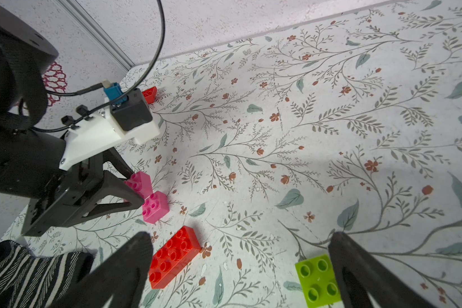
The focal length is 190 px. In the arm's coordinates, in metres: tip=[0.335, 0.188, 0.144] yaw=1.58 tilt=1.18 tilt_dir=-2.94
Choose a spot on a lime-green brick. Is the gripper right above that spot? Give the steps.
Lime-green brick: at (316, 280)
Spot straight below the gripper: (296, 271)
Gap right in the image ≈ 0.020 m
Gap up in the image ≈ -0.008 m
Image right, in the arm's axes = (cos(yaw), sin(yaw)) = (cos(1.58), sin(1.58)) = (-0.009, 1.000)
Image up, in the arm's axes = (-sin(yaw), cos(yaw)) = (-1.000, -0.009)
Move = gap right · image right + gap up · image up = 0.020 · (-0.009, 1.000) + (-0.008) · (-1.000, -0.009) = (0.008, 0.020) m
New position = tip + move = (0.335, 0.188) + (0.008, 0.020) = (0.343, 0.208) m
Length of the move = √(0.008² + 0.020²) = 0.022 m
Lined up (within 0.02 m)? 0.022 ≥ 0.02, so no
